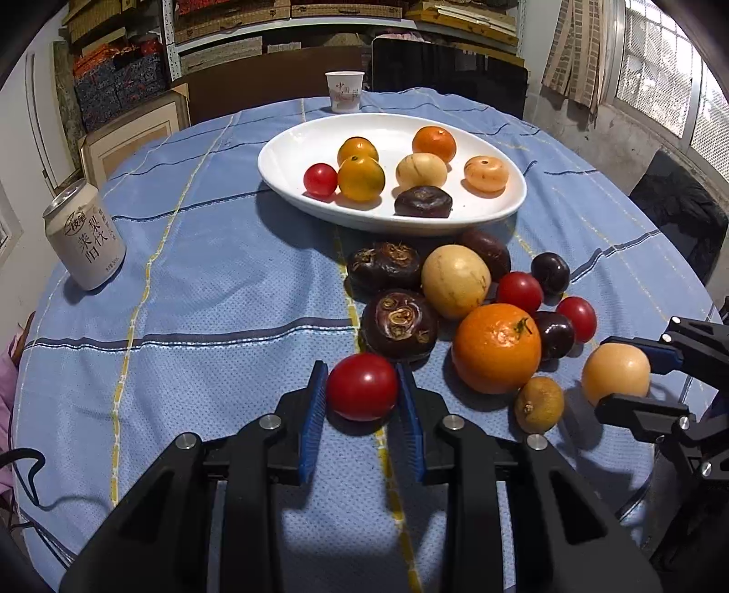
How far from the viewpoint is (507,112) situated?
1.229 metres

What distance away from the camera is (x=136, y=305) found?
15.9 cm

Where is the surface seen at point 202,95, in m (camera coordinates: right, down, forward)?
(-0.711, -0.924, 0.853)

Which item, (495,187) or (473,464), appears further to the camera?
(495,187)

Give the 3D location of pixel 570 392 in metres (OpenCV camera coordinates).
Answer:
(0.124, 0.054, 0.125)

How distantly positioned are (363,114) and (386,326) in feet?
1.018

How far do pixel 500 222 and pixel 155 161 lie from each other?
52.0 centimetres

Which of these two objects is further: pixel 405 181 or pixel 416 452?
pixel 405 181

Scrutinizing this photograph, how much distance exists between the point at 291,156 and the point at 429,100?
1.575 feet

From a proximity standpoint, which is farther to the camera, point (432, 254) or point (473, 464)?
point (432, 254)

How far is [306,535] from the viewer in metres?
0.087

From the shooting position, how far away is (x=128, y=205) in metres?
0.245

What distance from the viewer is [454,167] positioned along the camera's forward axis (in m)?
0.273

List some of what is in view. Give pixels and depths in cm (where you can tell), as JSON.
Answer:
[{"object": "white oval plate", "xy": [292, 160], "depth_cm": 25.1}, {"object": "drink can", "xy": [84, 237]}, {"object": "paper cup", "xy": [345, 91], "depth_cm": 40.5}, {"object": "red tomato", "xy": [362, 387], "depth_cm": 10.6}, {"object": "blue striped cloth", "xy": [205, 274], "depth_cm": 17.9}]

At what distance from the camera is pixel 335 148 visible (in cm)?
28.7

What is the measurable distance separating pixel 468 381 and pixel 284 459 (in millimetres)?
89

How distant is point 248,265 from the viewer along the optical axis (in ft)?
0.605

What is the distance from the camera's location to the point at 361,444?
0.116 meters
